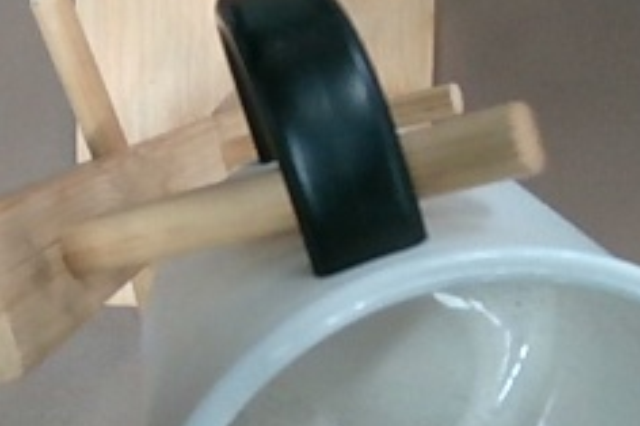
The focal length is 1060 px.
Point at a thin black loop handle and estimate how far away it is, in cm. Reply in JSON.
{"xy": [313, 101], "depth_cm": 13.9}
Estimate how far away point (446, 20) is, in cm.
46.5
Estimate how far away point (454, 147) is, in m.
0.147
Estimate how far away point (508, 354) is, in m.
0.219
